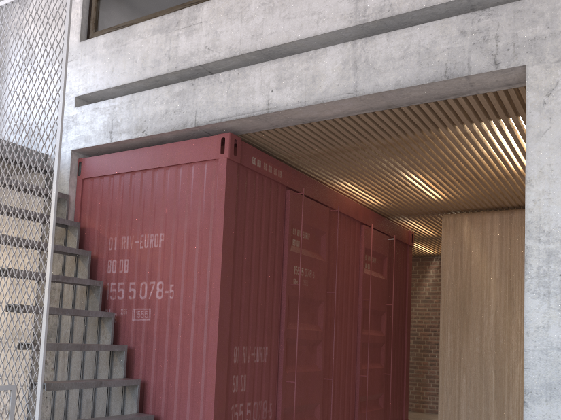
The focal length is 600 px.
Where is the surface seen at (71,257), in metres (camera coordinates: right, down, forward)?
(-2.06, 0.47, 5.89)

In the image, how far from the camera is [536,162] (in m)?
3.79

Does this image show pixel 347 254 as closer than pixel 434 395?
Yes

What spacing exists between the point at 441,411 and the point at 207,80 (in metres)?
5.05

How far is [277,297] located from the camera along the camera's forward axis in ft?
19.0

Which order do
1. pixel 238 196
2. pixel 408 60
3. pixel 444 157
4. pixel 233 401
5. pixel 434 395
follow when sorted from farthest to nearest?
1. pixel 434 395
2. pixel 444 157
3. pixel 238 196
4. pixel 233 401
5. pixel 408 60

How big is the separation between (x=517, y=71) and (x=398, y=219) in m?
4.87

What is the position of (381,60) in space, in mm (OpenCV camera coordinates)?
(734, -1081, 4526)

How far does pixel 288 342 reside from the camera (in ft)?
19.3

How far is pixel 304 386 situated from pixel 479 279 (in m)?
2.93

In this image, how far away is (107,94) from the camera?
20.3ft

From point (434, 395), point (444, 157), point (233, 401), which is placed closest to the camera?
point (233, 401)

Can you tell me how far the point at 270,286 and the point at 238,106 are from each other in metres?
1.71

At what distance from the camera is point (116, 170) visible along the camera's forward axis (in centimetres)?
592

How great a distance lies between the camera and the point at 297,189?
6.26 meters

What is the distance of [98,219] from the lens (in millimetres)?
5962

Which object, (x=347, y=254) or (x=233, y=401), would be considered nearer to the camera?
(x=233, y=401)

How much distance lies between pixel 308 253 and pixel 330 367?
1.40m

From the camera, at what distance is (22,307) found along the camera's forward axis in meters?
4.65

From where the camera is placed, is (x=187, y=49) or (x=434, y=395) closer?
(x=187, y=49)

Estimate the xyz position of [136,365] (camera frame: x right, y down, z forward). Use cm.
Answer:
(-132, 142, 533)

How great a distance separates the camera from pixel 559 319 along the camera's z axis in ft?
11.5

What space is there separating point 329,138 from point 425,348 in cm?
748
